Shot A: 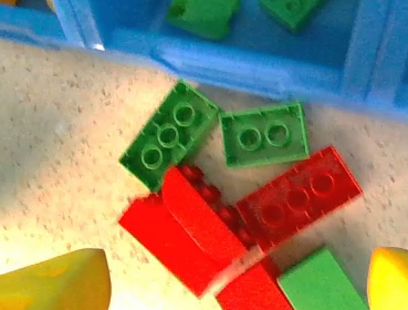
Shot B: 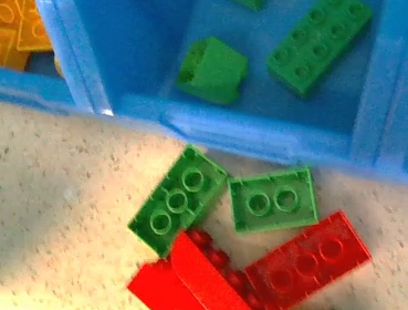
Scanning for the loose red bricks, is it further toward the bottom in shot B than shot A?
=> yes
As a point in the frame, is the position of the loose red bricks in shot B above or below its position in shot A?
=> below
